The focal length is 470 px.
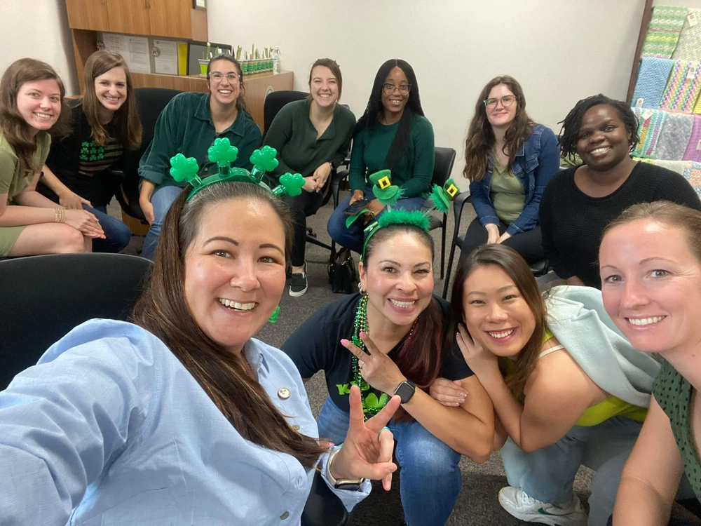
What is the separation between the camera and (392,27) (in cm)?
432

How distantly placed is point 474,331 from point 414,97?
188 cm

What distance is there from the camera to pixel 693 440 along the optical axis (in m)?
0.98

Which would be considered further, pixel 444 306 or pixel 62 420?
pixel 444 306

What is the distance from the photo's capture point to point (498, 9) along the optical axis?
162 inches

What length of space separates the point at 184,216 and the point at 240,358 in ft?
0.95

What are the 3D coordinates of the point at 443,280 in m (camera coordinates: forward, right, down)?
(3.13, 0.62, 0.12)

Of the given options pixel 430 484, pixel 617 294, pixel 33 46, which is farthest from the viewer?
pixel 33 46

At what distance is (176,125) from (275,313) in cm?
208

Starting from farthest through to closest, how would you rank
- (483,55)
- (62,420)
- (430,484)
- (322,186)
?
1. (483,55)
2. (322,186)
3. (430,484)
4. (62,420)

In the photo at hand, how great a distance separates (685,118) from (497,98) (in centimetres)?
222

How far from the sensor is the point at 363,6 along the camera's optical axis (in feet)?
14.1

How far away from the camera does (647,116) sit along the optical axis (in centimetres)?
370

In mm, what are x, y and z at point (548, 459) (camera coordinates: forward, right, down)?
(1421, 603, 597)

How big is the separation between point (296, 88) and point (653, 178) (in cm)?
370

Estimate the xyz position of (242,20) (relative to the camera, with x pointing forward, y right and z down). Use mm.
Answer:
(4508, -1040, -2341)

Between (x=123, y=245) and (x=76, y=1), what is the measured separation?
8.53 ft

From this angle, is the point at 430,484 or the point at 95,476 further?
the point at 430,484

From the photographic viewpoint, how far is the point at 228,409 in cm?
75

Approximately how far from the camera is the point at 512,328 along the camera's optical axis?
50.9 inches

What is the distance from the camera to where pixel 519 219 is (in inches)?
96.3

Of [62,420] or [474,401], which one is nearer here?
[62,420]

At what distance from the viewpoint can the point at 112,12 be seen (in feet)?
12.4
